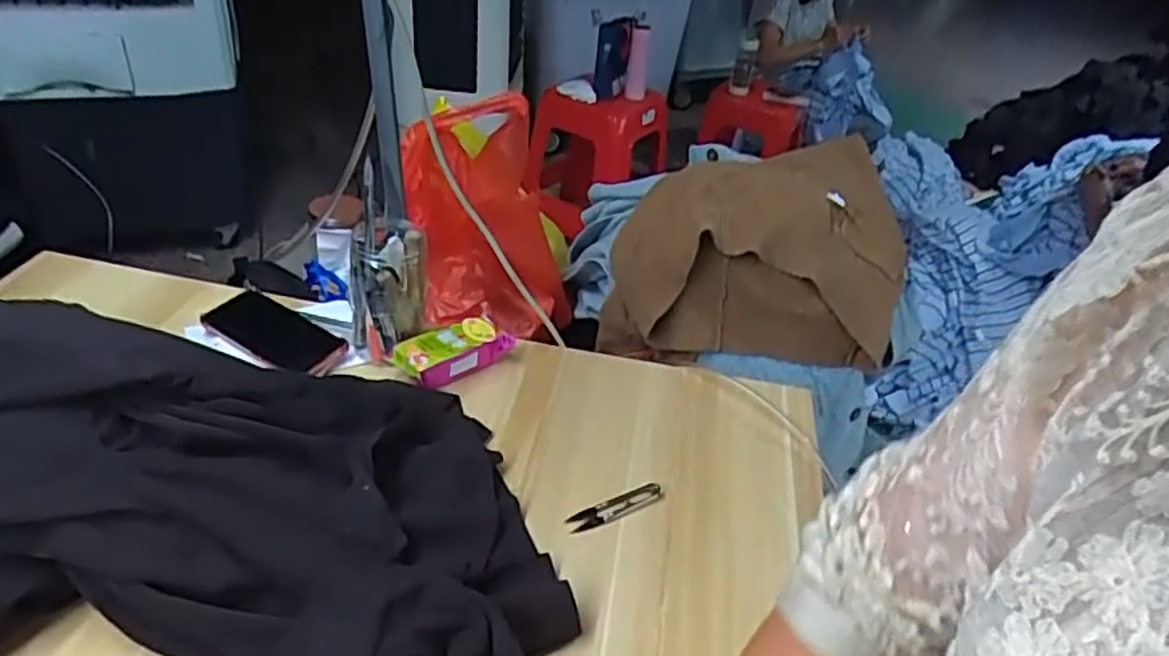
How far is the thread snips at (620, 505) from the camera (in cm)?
74.3
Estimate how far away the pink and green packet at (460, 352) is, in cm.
87.3
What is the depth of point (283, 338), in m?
0.868
